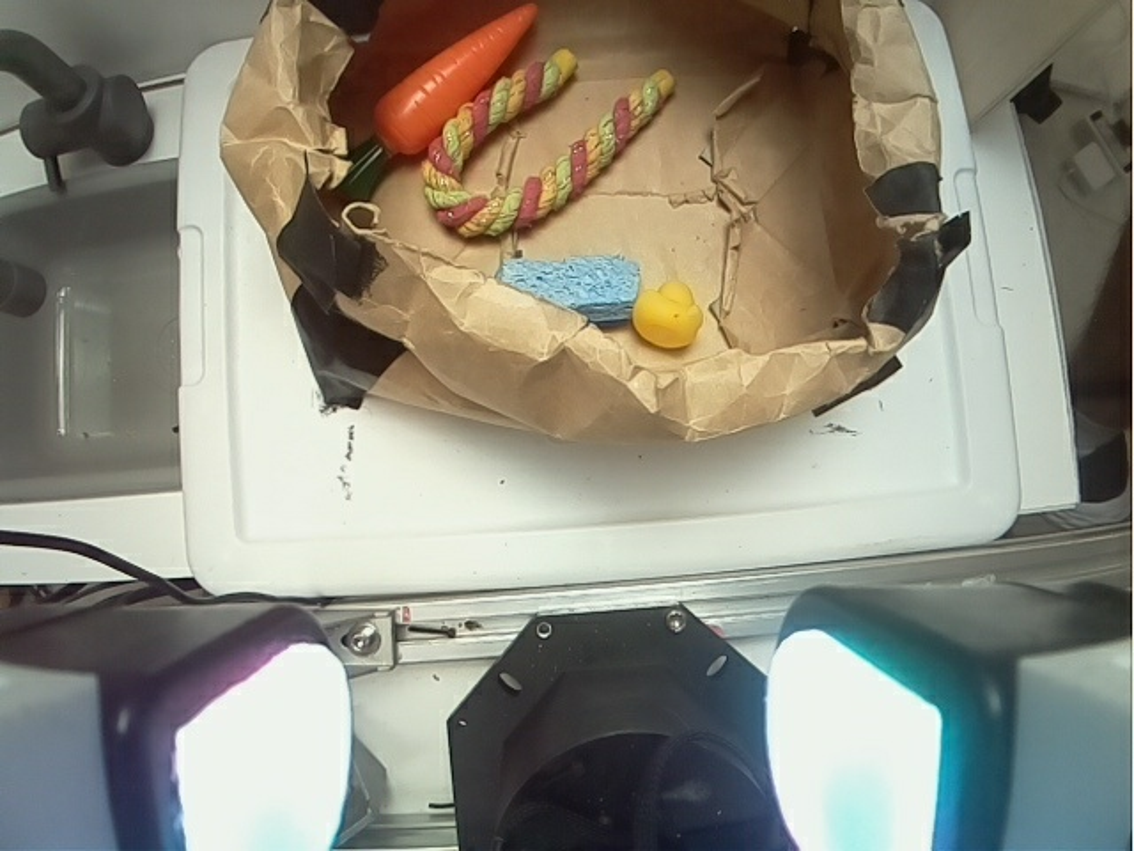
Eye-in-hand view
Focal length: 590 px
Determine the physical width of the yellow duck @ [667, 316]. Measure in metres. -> Probably around 0.033m.
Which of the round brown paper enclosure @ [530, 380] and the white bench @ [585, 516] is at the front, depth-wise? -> The round brown paper enclosure sits closer.
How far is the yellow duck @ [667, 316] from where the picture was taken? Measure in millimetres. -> Maybe 268mm.
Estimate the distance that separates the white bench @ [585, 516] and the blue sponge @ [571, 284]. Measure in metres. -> They're about 0.109m apart.
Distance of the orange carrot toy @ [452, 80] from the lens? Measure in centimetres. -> It's 27.0cm away.
